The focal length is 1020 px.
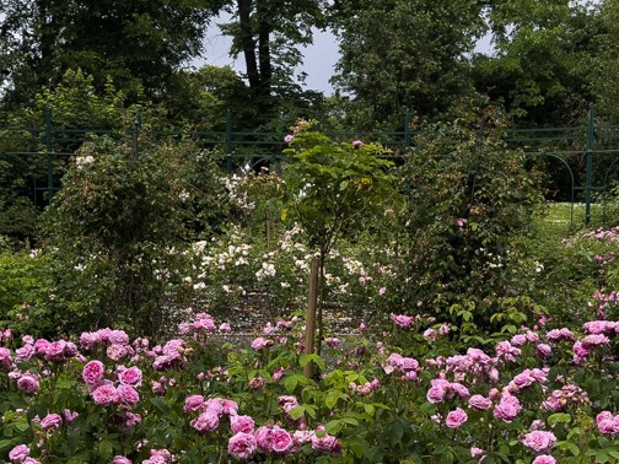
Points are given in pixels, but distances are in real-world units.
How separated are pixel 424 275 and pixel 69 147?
34.1 ft

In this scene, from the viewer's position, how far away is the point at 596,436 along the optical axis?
3231mm

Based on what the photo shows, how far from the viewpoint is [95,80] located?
71.9 ft

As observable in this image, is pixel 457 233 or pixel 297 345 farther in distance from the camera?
pixel 457 233

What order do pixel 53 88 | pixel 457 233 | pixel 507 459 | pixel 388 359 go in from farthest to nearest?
pixel 53 88 > pixel 457 233 > pixel 388 359 > pixel 507 459

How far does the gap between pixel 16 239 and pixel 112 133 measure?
7.06 feet

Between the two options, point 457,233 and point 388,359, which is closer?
point 388,359

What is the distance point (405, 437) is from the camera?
10.4 feet

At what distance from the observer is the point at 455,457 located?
302 cm

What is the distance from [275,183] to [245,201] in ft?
22.1

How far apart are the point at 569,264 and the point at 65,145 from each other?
991cm

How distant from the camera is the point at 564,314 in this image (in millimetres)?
6882

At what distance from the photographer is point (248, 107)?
2463 cm

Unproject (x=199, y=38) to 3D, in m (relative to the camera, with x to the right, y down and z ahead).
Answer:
(-2.61, -4.52, 24.82)

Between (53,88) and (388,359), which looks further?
(53,88)

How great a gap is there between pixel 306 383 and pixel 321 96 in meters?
22.0

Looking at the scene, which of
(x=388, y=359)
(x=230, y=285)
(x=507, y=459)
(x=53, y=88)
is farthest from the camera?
(x=53, y=88)

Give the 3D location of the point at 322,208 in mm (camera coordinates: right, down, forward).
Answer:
(62, -112, 5079)

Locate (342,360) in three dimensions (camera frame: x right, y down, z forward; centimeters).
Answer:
(14, 54, 429)

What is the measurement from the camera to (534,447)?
114 inches

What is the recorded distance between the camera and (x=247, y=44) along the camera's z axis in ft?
84.4

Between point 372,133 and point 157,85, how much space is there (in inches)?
349

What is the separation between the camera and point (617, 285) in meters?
8.09
